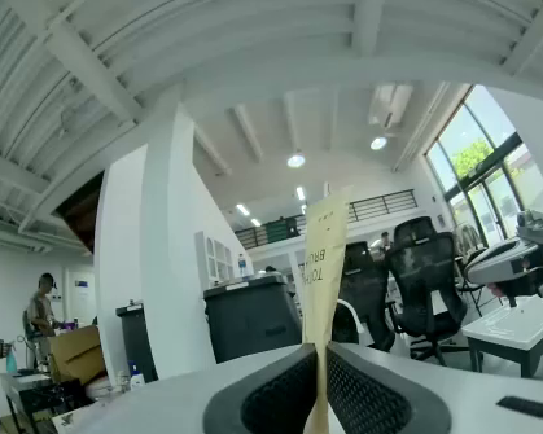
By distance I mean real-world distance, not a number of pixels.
Input: The point at [347, 134] to the point at [427, 192], how far? Answer in a sentence.
Output: That's roughly 3.25 m.
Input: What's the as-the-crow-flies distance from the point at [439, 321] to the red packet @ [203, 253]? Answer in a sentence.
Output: I'd need a view that shows the red packet, and this one doesn't.
Input: In three-dimensional space, how far apart are the flat brown paper packet @ [325, 262] and the point at [150, 139]? Answer in a sentence.
Output: That's roughly 1.59 m.
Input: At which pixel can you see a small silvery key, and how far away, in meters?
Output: I'd need a view that shows the small silvery key, and this one doesn't.
